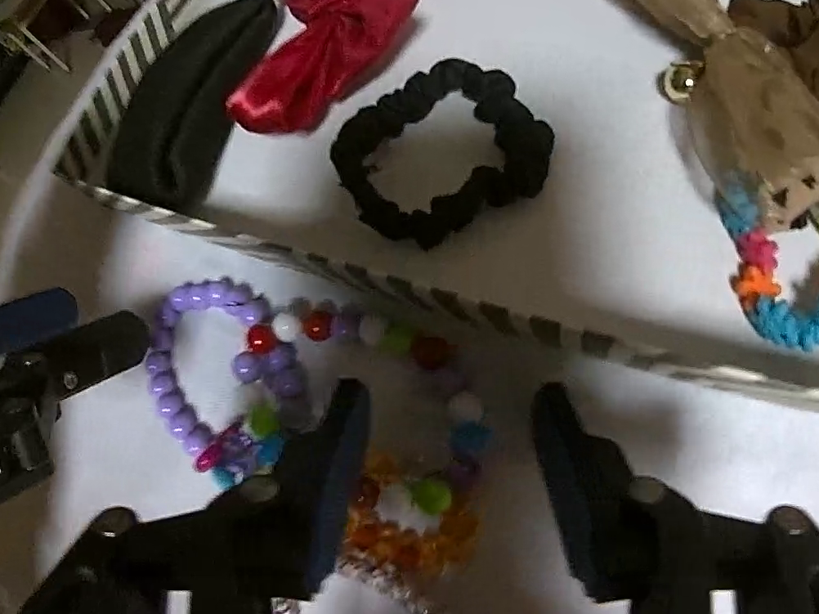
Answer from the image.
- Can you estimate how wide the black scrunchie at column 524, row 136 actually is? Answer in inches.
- Probably around 2.4 inches.
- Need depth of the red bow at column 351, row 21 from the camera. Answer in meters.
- I'd say 0.166 meters.
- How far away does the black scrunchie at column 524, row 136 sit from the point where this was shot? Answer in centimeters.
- It's roughly 14.5 centimeters from the lens.
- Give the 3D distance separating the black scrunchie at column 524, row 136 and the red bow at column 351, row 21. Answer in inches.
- Roughly 3.1 inches.
